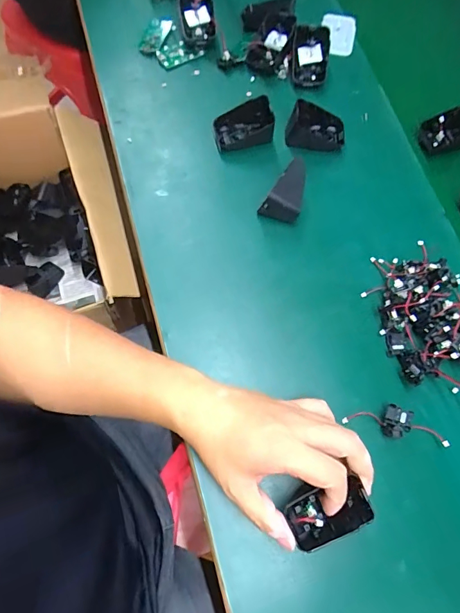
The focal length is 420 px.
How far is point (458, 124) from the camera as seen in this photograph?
496mm

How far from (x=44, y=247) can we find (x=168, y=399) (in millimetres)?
554

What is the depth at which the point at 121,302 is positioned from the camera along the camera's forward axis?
1.954ft

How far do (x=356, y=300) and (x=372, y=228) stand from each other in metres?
0.09

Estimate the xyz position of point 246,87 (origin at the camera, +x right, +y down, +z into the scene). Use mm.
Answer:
(20, -273, 518)

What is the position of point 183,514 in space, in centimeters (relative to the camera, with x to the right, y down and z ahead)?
(-11.9, 53.0, 106.0)

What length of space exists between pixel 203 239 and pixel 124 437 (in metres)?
0.27

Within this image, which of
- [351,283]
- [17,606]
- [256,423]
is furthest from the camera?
[351,283]

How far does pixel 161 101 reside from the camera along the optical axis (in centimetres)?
50.7

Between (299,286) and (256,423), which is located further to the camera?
(299,286)

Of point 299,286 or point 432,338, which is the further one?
point 299,286

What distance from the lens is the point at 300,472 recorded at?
0.32m

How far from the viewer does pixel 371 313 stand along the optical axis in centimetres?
43.4

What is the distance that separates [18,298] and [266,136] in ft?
1.03

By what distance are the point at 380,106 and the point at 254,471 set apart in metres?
0.45

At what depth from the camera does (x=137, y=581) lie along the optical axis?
41.2 centimetres

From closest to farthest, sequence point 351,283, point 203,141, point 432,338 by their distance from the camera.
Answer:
point 432,338 → point 351,283 → point 203,141

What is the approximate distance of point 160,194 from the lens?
0.47 metres

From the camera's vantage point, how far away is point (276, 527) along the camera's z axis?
0.33 m

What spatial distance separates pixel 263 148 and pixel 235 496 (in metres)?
0.37

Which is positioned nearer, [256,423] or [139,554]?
[256,423]

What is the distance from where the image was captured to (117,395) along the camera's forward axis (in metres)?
0.35

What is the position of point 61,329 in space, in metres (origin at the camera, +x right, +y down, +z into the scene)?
(-0.148, 0.021, 0.366)
